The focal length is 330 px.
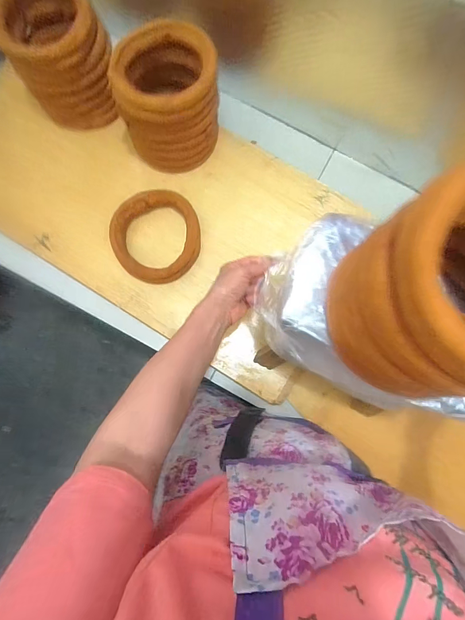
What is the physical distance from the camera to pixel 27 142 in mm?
668

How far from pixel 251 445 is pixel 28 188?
0.665 metres

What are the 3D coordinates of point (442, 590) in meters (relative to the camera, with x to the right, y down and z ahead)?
(0.124, 0.165, 0.194)

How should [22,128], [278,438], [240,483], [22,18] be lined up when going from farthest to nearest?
1. [22,128]
2. [22,18]
3. [278,438]
4. [240,483]

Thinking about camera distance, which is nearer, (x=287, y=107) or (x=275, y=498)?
(x=275, y=498)

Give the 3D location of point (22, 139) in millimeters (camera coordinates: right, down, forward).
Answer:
(-426, -345, 666)

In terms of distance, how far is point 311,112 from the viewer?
26.36 inches

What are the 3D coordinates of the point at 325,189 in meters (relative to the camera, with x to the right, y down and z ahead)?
(0.180, -0.232, 0.635)

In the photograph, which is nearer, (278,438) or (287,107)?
(278,438)

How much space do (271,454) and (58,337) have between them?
4.162 ft

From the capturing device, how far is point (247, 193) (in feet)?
2.072

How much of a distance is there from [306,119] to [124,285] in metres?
0.493

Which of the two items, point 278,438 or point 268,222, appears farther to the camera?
point 268,222

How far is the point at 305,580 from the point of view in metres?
0.176

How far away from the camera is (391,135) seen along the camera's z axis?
24.68 inches

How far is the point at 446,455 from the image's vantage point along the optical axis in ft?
1.869

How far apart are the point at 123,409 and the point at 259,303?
0.223m

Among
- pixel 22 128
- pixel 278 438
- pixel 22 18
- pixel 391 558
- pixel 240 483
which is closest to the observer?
pixel 391 558

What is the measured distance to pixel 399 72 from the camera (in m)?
0.576

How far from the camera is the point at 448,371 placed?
0.717 ft

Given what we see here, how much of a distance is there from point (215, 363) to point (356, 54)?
2.013 ft

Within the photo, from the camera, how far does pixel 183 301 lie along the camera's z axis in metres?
0.597

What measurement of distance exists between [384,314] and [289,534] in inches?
6.36
